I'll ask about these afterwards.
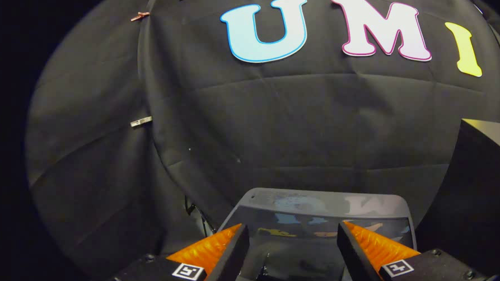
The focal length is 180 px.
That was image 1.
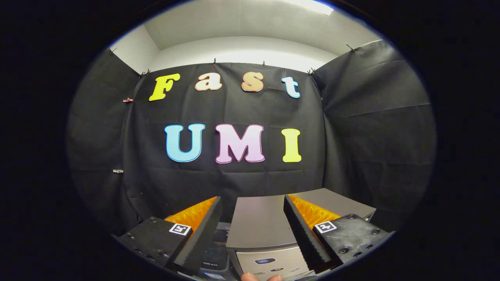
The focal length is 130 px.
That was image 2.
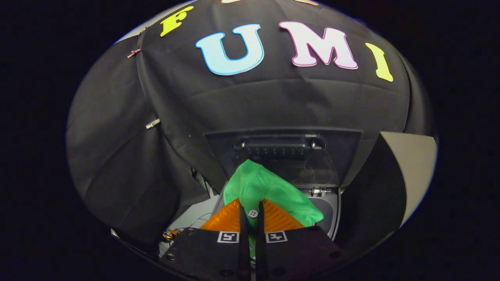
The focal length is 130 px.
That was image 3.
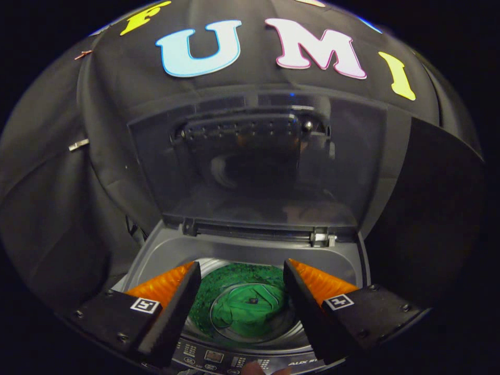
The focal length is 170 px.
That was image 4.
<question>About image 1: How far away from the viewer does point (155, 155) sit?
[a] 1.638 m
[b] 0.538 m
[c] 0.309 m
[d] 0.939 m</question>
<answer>[d] 0.939 m</answer>
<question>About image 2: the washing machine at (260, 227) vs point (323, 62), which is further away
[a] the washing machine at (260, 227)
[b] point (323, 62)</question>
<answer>[b] point (323, 62)</answer>
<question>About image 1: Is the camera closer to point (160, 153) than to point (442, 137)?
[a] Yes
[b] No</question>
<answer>[b] No</answer>
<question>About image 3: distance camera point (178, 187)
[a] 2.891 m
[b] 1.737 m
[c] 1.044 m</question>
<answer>[c] 1.044 m</answer>
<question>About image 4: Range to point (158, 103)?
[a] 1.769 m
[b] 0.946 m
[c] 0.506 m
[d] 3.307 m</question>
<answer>[c] 0.506 m</answer>
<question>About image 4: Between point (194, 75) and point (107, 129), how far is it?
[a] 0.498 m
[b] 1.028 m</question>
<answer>[a] 0.498 m</answer>
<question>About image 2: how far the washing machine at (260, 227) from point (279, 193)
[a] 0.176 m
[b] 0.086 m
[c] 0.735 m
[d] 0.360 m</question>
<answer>[c] 0.735 m</answer>
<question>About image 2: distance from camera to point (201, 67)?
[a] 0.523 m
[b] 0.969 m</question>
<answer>[b] 0.969 m</answer>
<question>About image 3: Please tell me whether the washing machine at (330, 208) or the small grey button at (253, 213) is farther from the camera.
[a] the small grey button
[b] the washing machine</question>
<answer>[b] the washing machine</answer>
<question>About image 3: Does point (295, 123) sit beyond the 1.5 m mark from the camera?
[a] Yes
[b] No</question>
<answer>[b] No</answer>
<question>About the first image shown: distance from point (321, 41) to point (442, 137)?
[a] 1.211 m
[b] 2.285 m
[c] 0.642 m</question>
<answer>[c] 0.642 m</answer>
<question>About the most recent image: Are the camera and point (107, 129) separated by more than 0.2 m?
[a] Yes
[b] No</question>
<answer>[a] Yes</answer>
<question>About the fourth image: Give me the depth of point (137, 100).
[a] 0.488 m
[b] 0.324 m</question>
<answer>[a] 0.488 m</answer>
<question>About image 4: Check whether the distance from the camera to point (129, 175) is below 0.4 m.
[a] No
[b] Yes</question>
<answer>[a] No</answer>
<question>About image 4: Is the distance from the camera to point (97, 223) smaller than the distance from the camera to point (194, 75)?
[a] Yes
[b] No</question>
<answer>[b] No</answer>
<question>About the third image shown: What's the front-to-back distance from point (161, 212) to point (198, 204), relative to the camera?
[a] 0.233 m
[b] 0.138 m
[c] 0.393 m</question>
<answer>[c] 0.393 m</answer>
